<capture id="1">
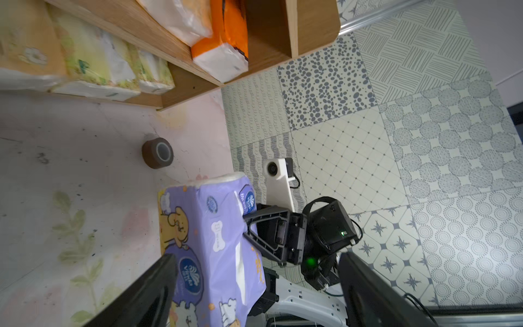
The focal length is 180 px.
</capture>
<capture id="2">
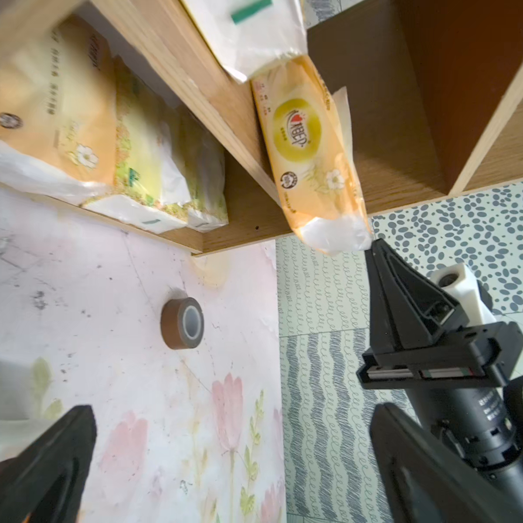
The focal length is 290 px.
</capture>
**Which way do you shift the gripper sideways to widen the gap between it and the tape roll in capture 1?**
right

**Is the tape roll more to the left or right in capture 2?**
left

